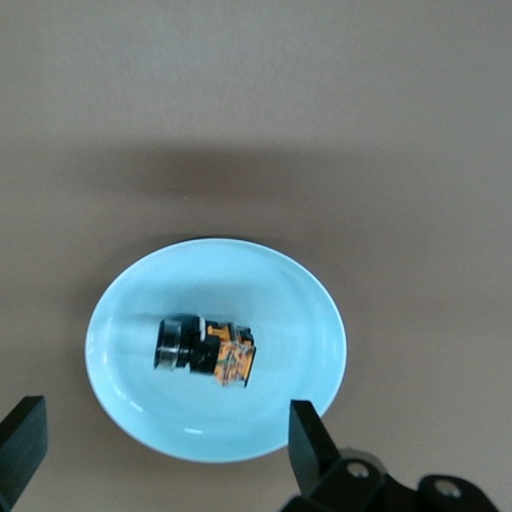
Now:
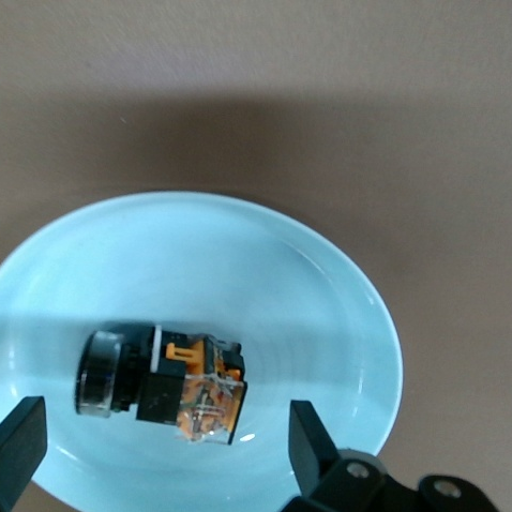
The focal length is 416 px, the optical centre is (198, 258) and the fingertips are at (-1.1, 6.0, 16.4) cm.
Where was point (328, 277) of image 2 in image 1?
[302, 287]
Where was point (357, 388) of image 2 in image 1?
[321, 346]
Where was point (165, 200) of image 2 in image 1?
[208, 242]
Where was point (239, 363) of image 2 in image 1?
[250, 337]
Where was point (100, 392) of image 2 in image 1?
[170, 356]
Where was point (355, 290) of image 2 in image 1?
[317, 294]
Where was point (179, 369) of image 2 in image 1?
[216, 340]
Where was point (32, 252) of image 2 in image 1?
[128, 274]
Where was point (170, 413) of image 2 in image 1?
[211, 366]
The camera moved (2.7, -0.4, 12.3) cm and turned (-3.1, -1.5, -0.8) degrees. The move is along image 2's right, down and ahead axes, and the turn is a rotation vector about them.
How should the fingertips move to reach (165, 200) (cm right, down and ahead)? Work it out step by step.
In image 1: (208, 242)
Lens distortion: small
Corrected for the turn = (208, 242) rotated by (3.1, 1.5, 0.8) degrees = (219, 220)
Shift in x = 219 - 165 = 54 px
Pixels from centre = 219 - 198 = 21 px
Depth = (focal length × move right - pixels from centre × move ahead) / shift = (416 × 2.7 - 21 × 12.3) / 54 = (1123.2 - 258.3) / 54 = 864.9 / 54 = 16.0 cm
Right of the camera = (x - centre x) × depth / focal length = (165 - 198) × 16.0 / 416 = -1.3 cm
Down from the camera = (y - centre y) × depth / focal length = (200 - 258) × 16.0 / 416 = -2.2 cm
From the fingertips = (right, down, depth) - fingertips = (-1.3, -2.2, 16.0) - (-1.1, 6.0, 16.4) = (-0.2, -8.2, -0.4) cm
Between the fingers? no
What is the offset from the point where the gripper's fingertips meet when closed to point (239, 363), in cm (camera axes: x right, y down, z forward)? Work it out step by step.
In image 1: (250, 337)
Lens distortion: small
Corrected for the turn = (250, 337) rotated by (3.1, 1.5, 0.8) degrees = (260, 315)
Shift in y = 315 - 363 = -48 px
Pixels from centre = 315 - 258 = 57 px
Depth = (focal length × move down - pixels from centre × move ahead) / shift = (416 × (-0.4) - 57 × 12.3) / (-48) = (-166.4 - 701.1) / (-48) = -867.5 / (-48) = 18.1 cm
Right of the camera = (x - centre x) × depth / focal length = (239 - 198) × 18.1 / 416 = 1.8 cm
Down from the camera = (y - centre y) × depth / focal length = (363 - 258) × 18.1 / 416 = 4.6 cm
From the fingertips = (right, down, depth) - fingertips = (1.8, 4.6, 18.1) - (-1.1, 6.0, 16.4) = (2.9, -1.4, 1.7) cm
Between the fingers? no
